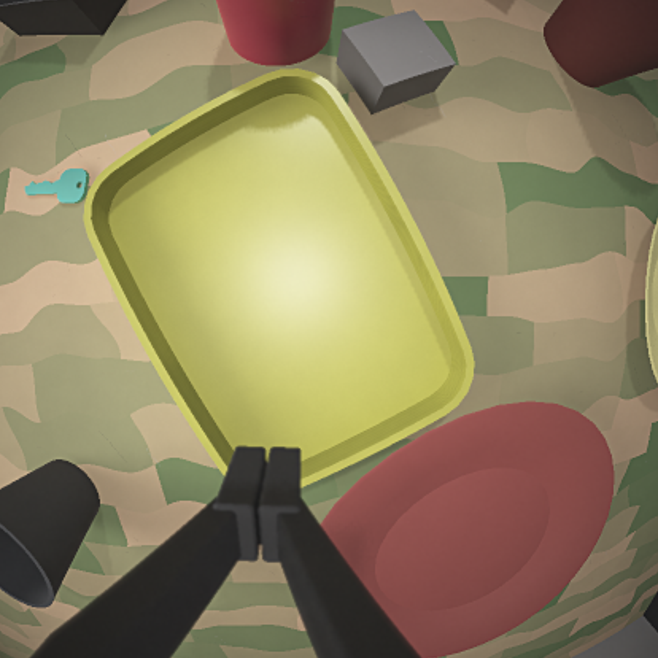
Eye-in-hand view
Give the horizontal offset in the image from the fingertips to the box at x=69, y=13. Answer in m. Positive means right.
=> -0.127
What is the distance that the fingertips are from the key at x=64, y=186 in m?
=> 0.189
How far left or right, up or down, and forward or back must the fingertips move to reach the plate at x=477, y=522 in m? Count right and down and forward as positive.
=> 0.123, 0.104, 0.094
Which way and how far, on each of its three axes, should the hand travel to reach the cup at x=37, y=523 in m? Use signs: + is right and down and forward.
=> -0.125, 0.065, 0.032
Ignoring left-right and up-down, how far ahead of the fingers along the tool axis is the box at x=69, y=13 in m?
=> 0.069
Please report the up or down distance, in the wrist camera image, between the gripper's pointing line and the block at x=393, y=59. Answer in m. Use signs: + is down.
=> -0.151
